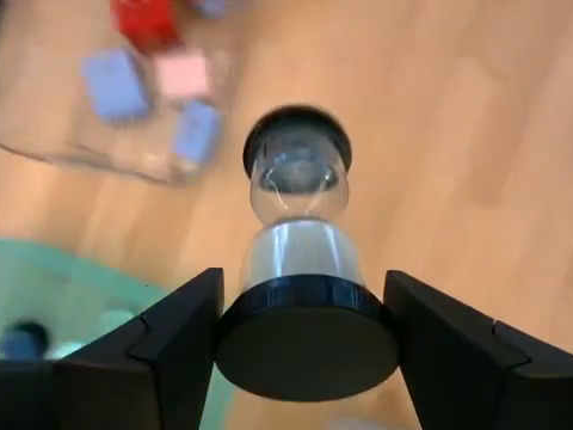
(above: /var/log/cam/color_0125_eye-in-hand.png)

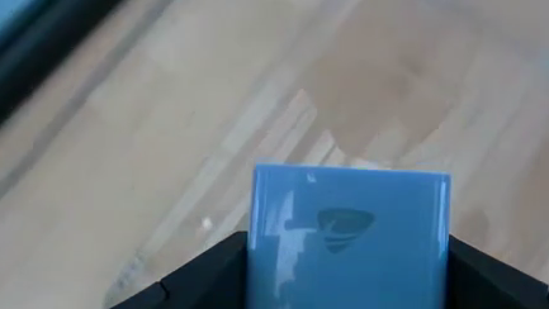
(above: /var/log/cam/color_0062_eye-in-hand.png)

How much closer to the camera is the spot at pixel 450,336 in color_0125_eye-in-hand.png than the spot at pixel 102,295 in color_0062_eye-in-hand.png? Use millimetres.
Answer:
104 mm
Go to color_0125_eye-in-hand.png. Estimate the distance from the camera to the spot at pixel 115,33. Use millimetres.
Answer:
362 mm
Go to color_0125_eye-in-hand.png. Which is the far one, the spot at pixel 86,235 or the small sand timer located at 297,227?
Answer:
The spot at pixel 86,235
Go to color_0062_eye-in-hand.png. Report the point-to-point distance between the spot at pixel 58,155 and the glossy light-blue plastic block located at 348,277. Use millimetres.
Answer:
164 mm
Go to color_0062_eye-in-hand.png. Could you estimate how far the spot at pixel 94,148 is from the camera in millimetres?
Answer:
198 mm
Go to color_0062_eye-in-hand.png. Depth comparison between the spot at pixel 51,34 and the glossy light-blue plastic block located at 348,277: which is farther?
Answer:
The spot at pixel 51,34
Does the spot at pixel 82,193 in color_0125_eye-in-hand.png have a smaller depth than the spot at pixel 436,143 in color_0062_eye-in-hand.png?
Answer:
No
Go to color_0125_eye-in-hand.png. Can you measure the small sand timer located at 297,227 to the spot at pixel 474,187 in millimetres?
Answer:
337 mm
